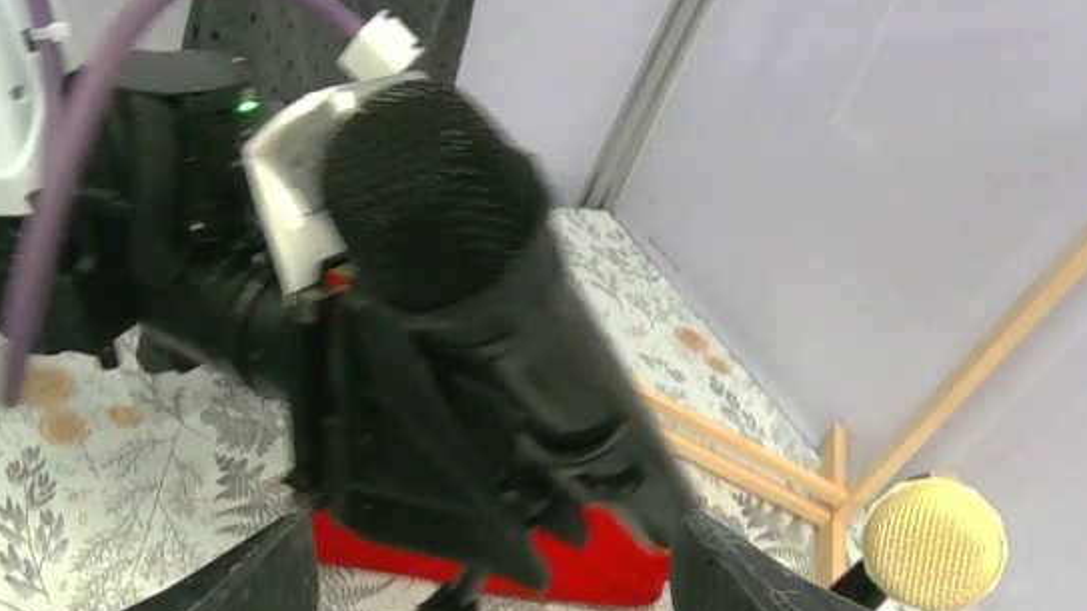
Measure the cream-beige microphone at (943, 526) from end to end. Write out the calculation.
Real span ~ 4.8 cm
Edge pixels: (906, 604), (964, 485)
Apparent span = sqrt((964 - 906)**2 + (604 - 485)**2) = 132 px
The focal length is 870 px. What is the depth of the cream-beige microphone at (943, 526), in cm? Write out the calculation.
Depth = focal length * real span / apparent span = 870 * 4.8 / 132 = 31.6 cm
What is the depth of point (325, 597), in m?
0.52
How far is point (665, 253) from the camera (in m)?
1.00
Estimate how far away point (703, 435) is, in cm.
72.9
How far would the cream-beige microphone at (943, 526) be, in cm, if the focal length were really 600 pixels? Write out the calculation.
Depth = focal length * real span / apparent span = 600 * 4.8 / 132 = 21.8 cm
